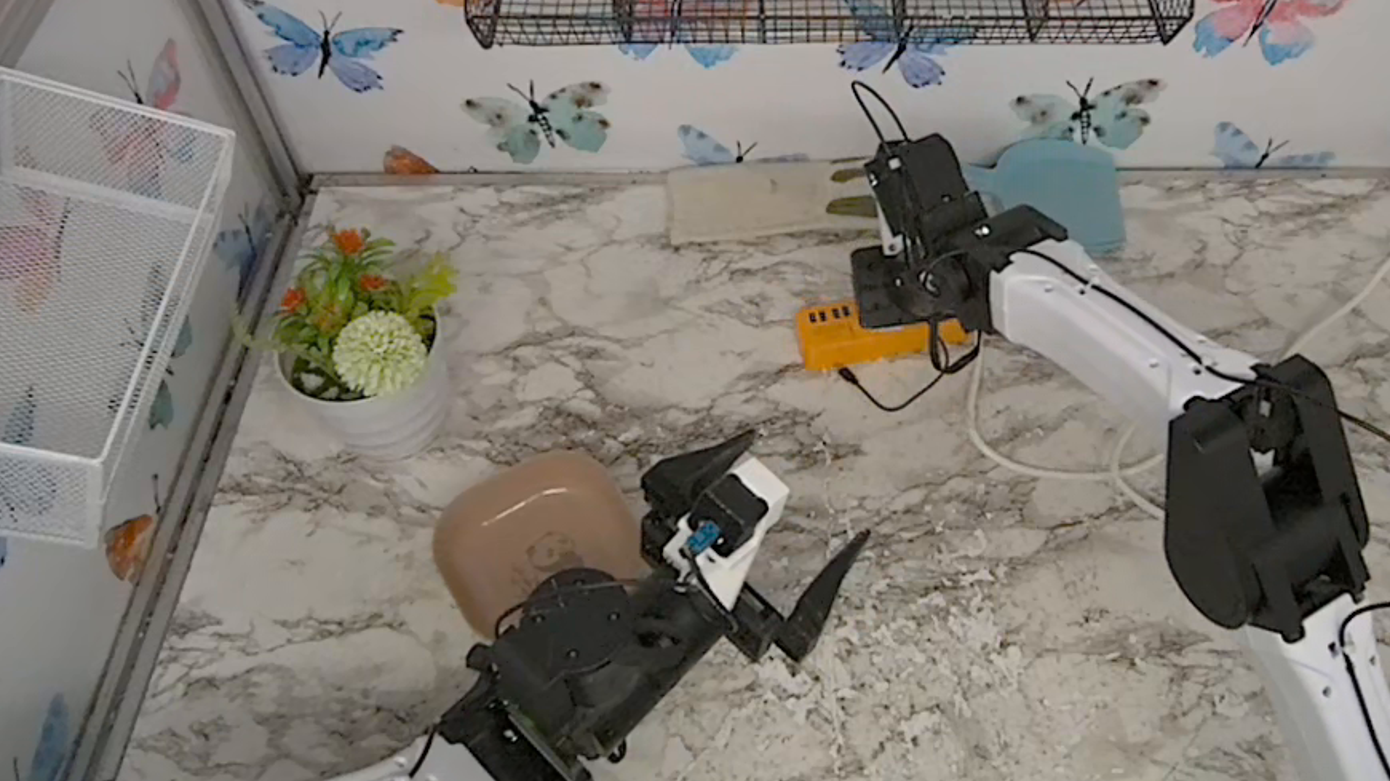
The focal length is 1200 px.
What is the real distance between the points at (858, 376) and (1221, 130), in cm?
47.9
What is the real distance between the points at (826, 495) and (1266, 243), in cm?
52.1
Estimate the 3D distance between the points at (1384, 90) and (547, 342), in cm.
85.2
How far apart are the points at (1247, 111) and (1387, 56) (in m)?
0.136
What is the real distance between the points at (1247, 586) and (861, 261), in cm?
42.0
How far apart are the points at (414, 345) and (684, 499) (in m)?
0.311
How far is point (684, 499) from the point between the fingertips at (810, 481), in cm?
9.1
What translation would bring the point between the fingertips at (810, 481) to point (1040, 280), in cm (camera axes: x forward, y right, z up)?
-2.7, 14.1, 12.7
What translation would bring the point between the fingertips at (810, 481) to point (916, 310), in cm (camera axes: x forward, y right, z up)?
14.8, 8.1, 10.6
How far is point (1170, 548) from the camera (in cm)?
66.1
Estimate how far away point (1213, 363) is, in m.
0.652
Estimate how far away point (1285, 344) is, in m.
1.095
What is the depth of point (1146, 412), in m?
0.665
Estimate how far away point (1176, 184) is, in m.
1.238
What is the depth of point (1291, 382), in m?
0.640
